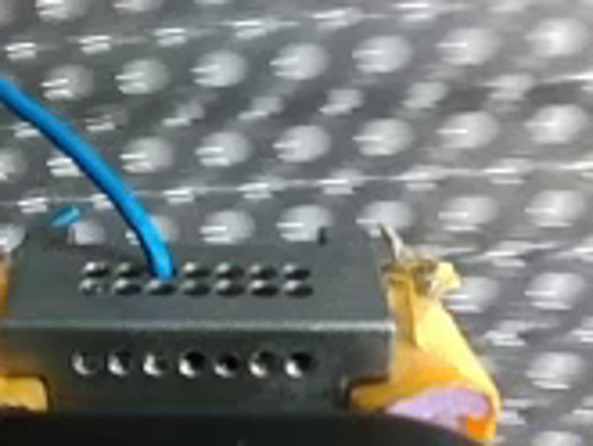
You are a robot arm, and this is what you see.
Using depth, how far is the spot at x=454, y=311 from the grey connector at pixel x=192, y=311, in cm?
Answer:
The estimated distance from the grey connector at pixel x=192, y=311 to the spot at x=454, y=311 is 15.9 cm.
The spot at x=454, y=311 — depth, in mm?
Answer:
In this image, the depth of the spot at x=454, y=311 is roughly 271 mm.
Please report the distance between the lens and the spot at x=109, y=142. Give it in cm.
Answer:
Along the camera's viewing axis, the spot at x=109, y=142 is 27.4 cm out.
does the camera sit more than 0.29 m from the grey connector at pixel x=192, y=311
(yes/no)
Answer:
no
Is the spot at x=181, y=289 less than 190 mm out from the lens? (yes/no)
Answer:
yes
